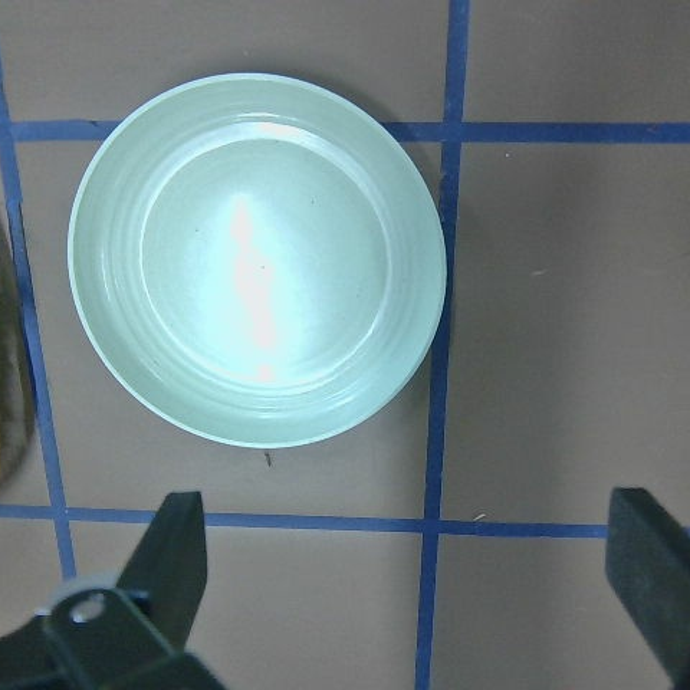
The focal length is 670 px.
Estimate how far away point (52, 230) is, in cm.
37.3
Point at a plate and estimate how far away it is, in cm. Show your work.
Position in the image: (256, 266)
Opposite edges: (68, 260), (444, 260)
Size in pixels = 444 - 68 = 376 px
True size ≈ 19.4 cm
Depth = focal length × true size / size in pixels = 670 × 19.4 / 376 = 34.6 cm
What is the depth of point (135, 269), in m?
0.367
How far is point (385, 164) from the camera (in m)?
0.335
